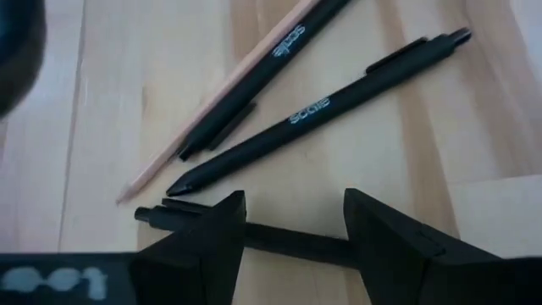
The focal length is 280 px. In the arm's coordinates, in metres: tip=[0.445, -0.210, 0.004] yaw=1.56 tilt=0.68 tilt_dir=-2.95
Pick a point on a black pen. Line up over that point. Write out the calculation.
Black pen: at (288, 240)
Where the gripper would land: (299, 205)
Gap right in the image ≈ -0.004 m
Gap up in the image ≈ -0.014 m
Image right, in the arm's axes = (cos(yaw), sin(yaw)) = (cos(1.56), sin(1.56)) = (0.011, 1.000)
Image up, in the arm's axes = (-sin(yaw), cos(yaw)) = (-1.000, 0.011)
Move = gap right × image right + gap up × image up = -0.004 × (0.011, 1.000) + (-0.014) × (-1.000, 0.011) = (0.014, -0.004) m
Goal = tip + move = (0.445, -0.210) + (0.014, -0.004) = (0.459, -0.214) m
Length of the move = √(0.014² + (-0.004)²) = 0.015 m
Lined up before the move (within 0.02 m)? 0.015 < 0.02, so yes
